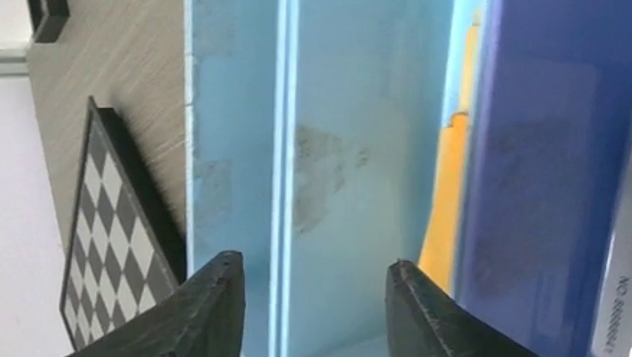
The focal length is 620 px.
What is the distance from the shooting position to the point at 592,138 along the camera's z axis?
0.17 meters

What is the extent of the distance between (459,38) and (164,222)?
296 mm

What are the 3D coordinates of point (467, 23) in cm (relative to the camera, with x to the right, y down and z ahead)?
(5.4, -5.5, 22.4)

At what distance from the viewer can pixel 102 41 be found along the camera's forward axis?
21.39 inches

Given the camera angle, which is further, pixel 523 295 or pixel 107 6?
pixel 107 6

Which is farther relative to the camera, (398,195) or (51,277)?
(51,277)

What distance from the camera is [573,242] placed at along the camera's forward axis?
0.17 metres

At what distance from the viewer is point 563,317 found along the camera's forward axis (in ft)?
0.59

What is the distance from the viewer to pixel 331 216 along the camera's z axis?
0.709 ft

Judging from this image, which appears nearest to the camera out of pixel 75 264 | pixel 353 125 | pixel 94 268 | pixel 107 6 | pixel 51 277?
pixel 353 125

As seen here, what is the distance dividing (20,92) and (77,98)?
25.6cm

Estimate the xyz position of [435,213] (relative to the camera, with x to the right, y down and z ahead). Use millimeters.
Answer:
(46, 14, 237)

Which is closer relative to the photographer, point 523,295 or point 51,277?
point 523,295

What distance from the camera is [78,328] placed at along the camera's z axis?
0.66 m

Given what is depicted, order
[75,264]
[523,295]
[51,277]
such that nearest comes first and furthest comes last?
[523,295]
[75,264]
[51,277]

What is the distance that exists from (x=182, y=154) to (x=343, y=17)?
0.871 feet

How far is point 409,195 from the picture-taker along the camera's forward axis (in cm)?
23.9

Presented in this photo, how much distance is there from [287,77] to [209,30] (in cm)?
7.1

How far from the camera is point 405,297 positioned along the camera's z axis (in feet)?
0.38

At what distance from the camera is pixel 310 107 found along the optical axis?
0.20 m

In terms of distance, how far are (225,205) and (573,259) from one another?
15.3 centimetres

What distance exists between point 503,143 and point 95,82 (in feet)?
1.64

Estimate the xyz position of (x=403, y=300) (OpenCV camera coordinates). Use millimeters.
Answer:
(17, 23, 116)
